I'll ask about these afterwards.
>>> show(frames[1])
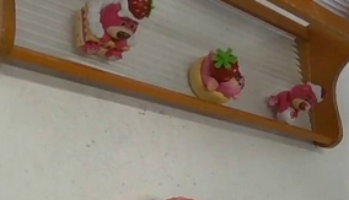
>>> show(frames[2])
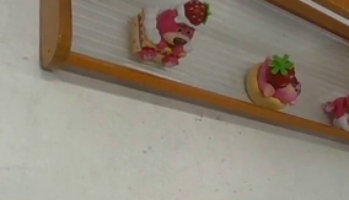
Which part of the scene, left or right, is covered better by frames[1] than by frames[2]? right
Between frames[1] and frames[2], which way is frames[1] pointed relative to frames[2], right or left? right
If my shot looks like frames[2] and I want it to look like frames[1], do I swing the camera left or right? right
